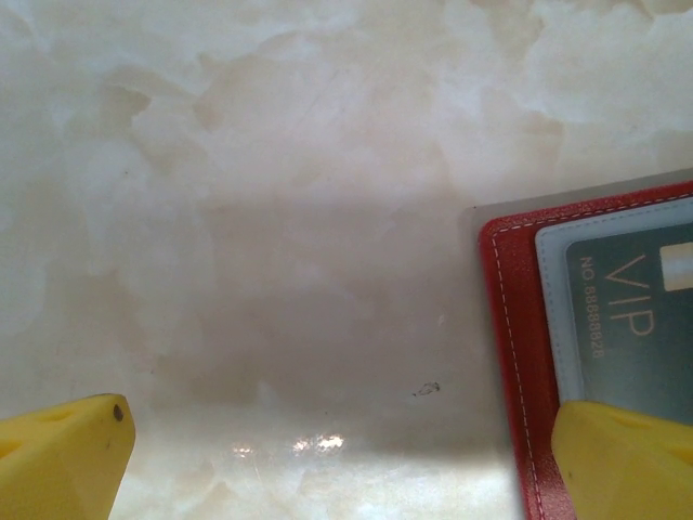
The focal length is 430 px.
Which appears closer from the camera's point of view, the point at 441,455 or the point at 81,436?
the point at 81,436

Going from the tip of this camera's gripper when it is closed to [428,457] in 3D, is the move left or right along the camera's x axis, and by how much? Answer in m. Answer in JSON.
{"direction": "right", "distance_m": 0.023}

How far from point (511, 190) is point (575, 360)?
0.045 m

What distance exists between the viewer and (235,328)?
114 millimetres

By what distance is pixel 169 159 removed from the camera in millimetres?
111

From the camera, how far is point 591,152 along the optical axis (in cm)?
10.8

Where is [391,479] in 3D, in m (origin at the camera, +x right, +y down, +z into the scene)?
(0.014, 0.059, 0.116)

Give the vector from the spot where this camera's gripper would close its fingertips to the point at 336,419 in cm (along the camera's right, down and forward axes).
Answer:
(-0.2, 0.8, 2.1)

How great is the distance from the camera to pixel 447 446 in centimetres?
11.5

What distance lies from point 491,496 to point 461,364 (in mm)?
38

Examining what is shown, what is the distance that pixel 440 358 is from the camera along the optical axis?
0.113 m

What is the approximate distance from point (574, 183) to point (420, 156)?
0.040 meters

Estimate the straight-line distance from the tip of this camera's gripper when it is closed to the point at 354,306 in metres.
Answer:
0.030

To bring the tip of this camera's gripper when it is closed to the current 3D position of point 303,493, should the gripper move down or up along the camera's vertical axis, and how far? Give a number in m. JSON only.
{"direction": "down", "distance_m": 0.029}

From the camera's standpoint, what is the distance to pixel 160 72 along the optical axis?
0.110 m

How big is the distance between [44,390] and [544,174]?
14.6cm

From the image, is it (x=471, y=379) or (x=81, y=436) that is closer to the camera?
(x=81, y=436)

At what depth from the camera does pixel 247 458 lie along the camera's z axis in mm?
117

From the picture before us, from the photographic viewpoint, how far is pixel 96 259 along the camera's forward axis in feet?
0.373

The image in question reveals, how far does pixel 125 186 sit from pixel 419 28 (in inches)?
3.41

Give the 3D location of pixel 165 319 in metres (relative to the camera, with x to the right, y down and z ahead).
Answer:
(-0.047, 0.015, 0.114)

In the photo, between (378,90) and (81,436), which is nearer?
(81,436)

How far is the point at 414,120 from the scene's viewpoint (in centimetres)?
10.9

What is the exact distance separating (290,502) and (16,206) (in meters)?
0.110

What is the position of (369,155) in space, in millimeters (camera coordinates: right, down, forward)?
(8, -28, 110)
